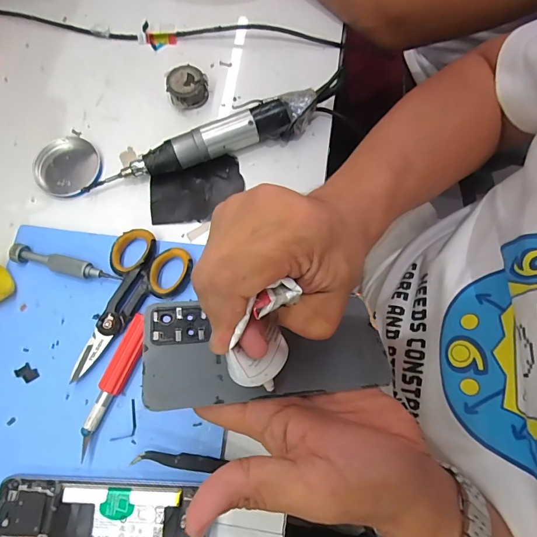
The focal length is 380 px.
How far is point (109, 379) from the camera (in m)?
0.309
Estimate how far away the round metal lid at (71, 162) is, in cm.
38.8
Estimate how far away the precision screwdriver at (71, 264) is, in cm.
34.6
